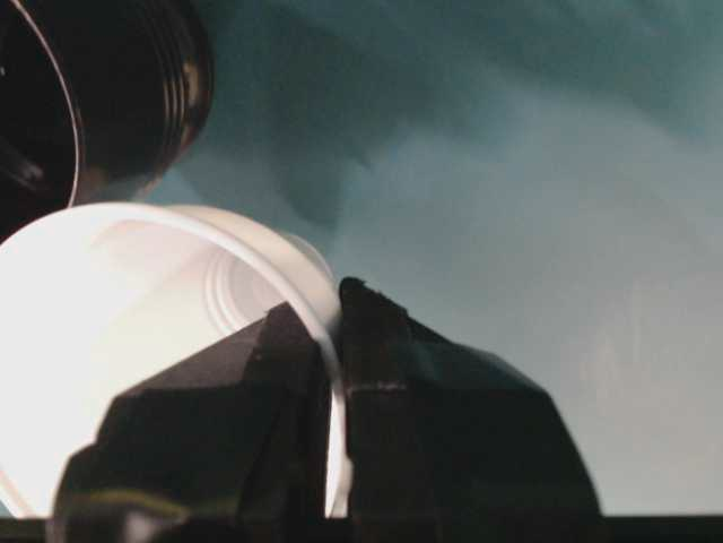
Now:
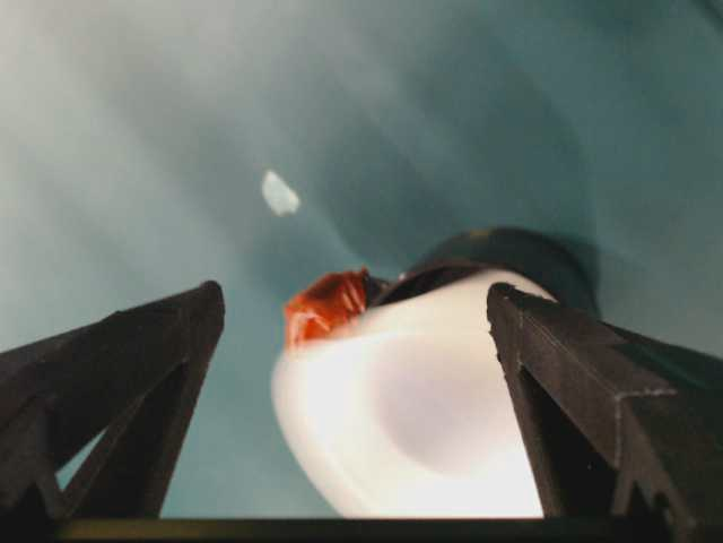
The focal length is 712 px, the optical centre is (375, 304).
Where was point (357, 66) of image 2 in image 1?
out of view
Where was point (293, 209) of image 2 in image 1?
out of view
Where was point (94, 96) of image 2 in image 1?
out of view
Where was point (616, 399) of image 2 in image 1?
on the gripper
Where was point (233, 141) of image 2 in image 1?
out of view
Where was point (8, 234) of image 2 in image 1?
out of view
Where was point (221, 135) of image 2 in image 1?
out of view
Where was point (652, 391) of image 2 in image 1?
on the gripper
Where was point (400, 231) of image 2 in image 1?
out of view
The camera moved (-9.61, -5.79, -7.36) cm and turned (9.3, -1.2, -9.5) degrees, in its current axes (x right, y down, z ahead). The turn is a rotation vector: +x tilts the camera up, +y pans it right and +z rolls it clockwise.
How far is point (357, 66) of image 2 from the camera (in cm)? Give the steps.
Same point in image 1: out of view, so can't triangulate
Depth by eye ~ 26.8 cm
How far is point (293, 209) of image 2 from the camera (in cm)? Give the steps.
Same point in image 1: out of view, so can't triangulate
Depth by eye ~ 29.2 cm
